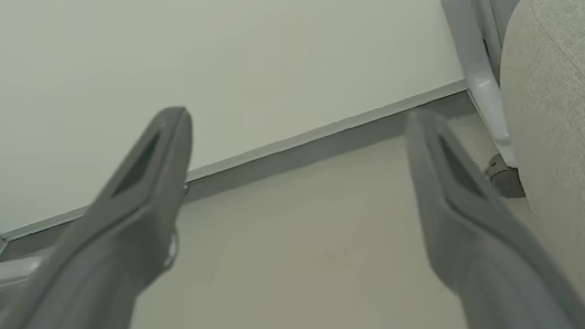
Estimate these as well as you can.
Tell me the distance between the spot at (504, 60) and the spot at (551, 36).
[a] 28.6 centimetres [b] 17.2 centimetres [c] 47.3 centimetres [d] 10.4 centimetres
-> d
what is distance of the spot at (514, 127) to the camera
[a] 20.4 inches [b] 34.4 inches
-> a
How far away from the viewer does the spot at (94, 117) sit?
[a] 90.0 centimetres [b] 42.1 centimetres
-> a
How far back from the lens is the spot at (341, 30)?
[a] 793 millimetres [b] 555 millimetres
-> a
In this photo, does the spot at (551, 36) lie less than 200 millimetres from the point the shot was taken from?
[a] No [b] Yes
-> a
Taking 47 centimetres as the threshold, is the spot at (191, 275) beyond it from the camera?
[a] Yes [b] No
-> a
